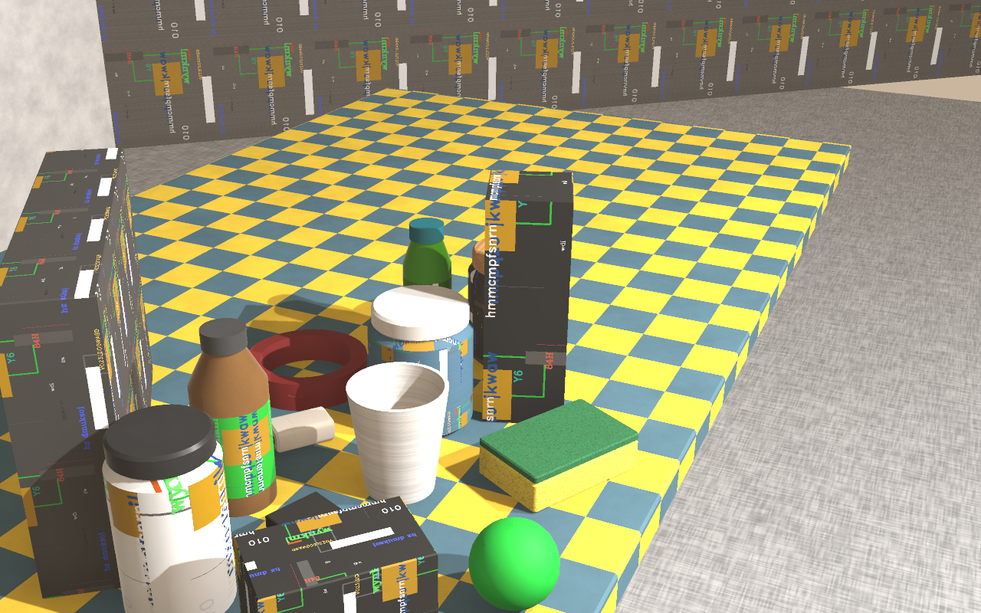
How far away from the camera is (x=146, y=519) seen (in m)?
0.59

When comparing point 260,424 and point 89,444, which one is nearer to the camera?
point 89,444

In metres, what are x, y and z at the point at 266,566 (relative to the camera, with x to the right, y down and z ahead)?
(-0.115, 0.133, 0.556)

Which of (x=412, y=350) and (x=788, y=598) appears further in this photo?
(x=788, y=598)

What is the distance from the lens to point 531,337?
82.4 centimetres

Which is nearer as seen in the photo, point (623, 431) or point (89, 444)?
point (89, 444)

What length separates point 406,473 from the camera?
0.74 metres

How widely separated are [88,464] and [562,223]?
35.8 centimetres

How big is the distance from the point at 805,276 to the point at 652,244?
180.9cm

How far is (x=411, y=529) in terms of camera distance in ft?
1.92

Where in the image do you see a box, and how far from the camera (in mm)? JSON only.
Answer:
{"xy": [526, 293], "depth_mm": 808}

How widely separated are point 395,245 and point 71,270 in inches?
23.38

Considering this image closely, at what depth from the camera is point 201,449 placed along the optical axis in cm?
59.6

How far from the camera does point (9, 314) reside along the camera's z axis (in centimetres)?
58.3

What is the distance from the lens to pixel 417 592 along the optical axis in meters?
0.57

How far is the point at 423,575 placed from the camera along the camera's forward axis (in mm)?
569

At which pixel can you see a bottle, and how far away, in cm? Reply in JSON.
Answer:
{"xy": [237, 413], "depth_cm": 70.7}

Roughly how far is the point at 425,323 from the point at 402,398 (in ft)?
0.18

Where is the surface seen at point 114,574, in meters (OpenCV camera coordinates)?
(-0.230, 0.164, 0.664)
